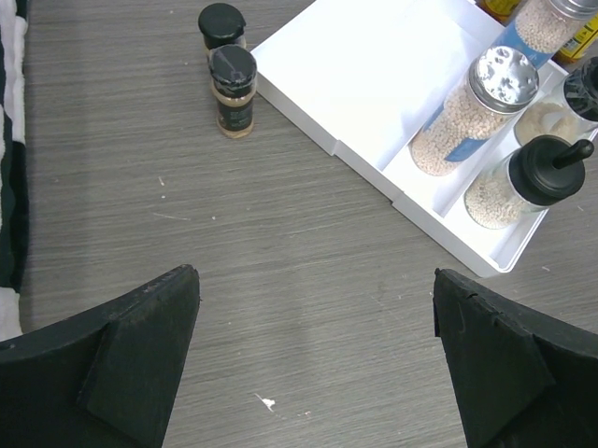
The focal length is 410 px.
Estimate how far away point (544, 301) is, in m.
0.444
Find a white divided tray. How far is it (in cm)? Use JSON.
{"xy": [364, 61], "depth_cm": 49.0}
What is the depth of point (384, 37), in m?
0.503
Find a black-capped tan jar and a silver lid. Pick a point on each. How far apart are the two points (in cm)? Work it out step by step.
Black-capped tan jar: pixel (233, 63), depth: about 34.5 cm
Silver lid: pixel (502, 72), depth: about 32.5 cm
Difference across the image: about 22.3 cm
Depth difference = 34.5 - 32.5 = 2.0 cm
Total distance = sqrt(difference across the image^2 + depth difference^2) = sqrt(22.3^2 + 2.0^2) = 22.4 cm
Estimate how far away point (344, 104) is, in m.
0.469
